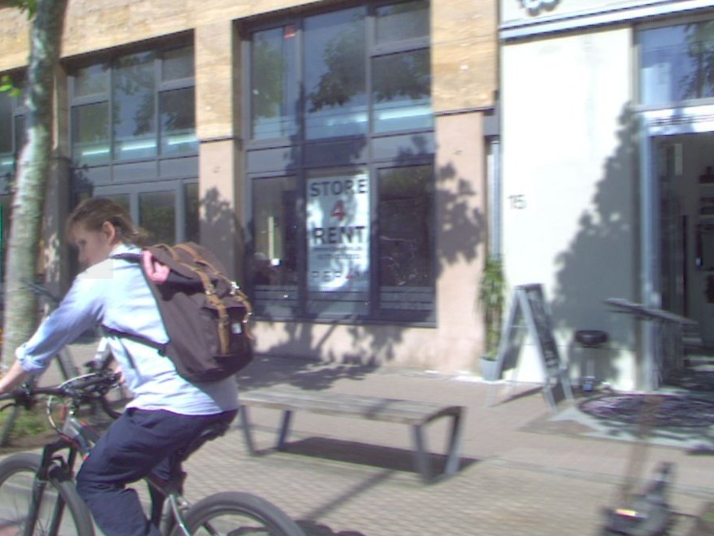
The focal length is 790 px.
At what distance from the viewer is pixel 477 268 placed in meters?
9.30

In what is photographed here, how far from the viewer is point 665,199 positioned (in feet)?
29.0

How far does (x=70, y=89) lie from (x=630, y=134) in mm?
9395

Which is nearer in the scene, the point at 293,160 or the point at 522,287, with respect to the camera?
the point at 522,287

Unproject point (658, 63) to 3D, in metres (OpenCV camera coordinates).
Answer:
(3.26, -2.12, 8.44)

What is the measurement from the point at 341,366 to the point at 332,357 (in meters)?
0.27

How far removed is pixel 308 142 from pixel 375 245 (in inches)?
69.0

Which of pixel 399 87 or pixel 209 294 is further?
pixel 399 87

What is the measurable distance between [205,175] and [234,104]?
1.11 meters

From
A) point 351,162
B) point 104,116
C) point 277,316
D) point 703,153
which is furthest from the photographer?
point 104,116

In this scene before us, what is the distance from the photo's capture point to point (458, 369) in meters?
9.44

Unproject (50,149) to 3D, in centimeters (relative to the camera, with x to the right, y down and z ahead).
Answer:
(-273, -101, 705)

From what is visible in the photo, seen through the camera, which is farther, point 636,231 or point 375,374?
point 375,374

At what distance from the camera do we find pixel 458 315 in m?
9.45

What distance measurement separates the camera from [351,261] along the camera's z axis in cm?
1056

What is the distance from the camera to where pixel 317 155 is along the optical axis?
35.2ft

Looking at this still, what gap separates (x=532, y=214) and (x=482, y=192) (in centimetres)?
72

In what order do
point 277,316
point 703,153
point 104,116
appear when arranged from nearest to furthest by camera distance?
point 277,316 < point 703,153 < point 104,116

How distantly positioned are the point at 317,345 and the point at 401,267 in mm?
8825

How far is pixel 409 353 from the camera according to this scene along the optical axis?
993 centimetres

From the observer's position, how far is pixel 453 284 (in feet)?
31.1

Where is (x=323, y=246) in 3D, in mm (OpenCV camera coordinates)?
(-459, -281, 10791)

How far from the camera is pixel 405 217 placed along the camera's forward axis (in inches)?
755
